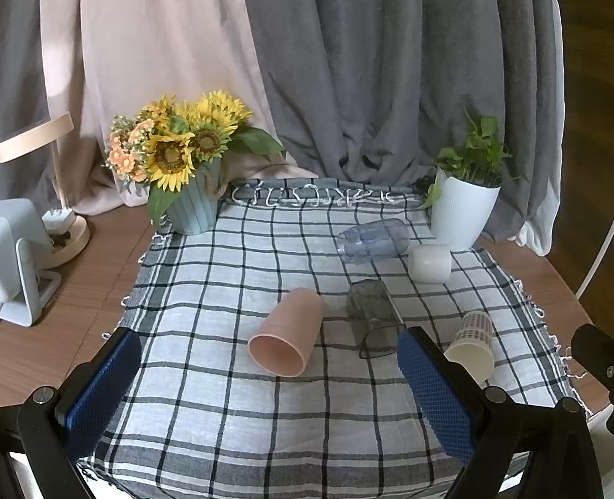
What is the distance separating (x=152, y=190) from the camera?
0.49 metres

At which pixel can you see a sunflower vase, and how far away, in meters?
(191, 205), 0.560 meters

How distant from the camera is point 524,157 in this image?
1.710 ft

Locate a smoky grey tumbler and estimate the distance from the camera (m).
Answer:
(371,317), 0.454 m

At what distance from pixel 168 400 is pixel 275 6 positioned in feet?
2.24

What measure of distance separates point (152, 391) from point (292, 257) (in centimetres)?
33.2

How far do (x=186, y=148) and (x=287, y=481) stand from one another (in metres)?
0.45

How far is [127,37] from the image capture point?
436 millimetres

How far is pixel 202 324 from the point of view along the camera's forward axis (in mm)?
425

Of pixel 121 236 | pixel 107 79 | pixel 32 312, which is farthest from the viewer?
pixel 121 236

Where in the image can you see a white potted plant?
(465, 210)

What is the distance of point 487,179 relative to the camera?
0.53 meters

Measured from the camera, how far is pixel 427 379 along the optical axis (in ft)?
0.29

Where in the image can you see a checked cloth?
(222,404)

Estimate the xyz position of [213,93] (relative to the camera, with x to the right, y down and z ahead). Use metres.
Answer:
(-0.181, -0.314, 0.550)

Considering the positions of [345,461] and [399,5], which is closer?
[345,461]

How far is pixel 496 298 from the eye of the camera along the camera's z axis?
1.621 ft

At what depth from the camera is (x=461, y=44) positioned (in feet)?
1.58

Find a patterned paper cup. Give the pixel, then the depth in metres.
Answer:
(473, 342), 0.339 metres

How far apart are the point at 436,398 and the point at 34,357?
0.53m

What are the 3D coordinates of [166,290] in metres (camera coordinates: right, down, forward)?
(-0.230, 0.068, 0.473)

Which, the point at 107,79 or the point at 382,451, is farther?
the point at 107,79

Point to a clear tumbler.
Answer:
[371,240]
